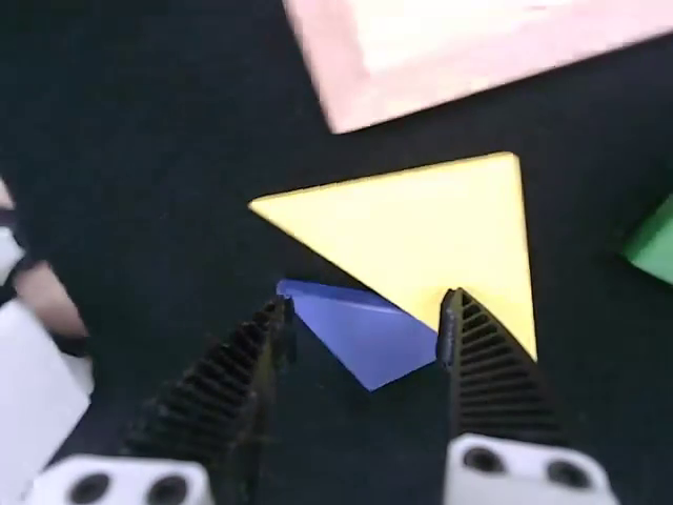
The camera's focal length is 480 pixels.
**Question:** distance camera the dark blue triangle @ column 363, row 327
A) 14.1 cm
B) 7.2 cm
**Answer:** A

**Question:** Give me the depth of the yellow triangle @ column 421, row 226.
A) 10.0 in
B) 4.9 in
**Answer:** B

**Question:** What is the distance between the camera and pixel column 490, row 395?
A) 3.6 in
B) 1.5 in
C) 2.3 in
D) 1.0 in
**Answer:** A

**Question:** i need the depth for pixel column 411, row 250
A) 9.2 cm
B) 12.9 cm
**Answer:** B

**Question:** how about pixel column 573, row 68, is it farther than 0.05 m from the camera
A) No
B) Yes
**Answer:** B

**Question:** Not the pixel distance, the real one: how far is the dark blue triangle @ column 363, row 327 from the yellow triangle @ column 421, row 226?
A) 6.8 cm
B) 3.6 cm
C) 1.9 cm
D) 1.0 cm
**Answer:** B

